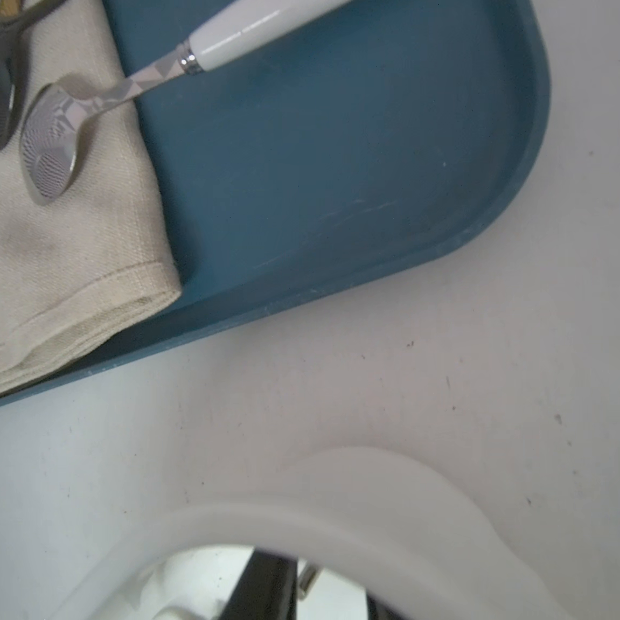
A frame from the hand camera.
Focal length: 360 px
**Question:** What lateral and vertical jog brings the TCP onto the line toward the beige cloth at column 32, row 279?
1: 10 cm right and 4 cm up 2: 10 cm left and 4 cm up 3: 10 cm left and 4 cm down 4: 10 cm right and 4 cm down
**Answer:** 2

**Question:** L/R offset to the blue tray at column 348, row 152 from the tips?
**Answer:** 1 cm right

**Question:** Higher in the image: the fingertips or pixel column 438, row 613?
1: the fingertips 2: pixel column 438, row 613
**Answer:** 1

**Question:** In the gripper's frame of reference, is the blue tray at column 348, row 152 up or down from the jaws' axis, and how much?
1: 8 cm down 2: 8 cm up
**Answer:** 2

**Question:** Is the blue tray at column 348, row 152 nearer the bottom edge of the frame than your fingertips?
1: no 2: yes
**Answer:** 1

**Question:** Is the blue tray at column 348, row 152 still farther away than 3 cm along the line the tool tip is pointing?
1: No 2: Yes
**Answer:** 2

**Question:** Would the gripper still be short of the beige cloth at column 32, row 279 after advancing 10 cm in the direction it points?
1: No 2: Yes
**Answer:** 1

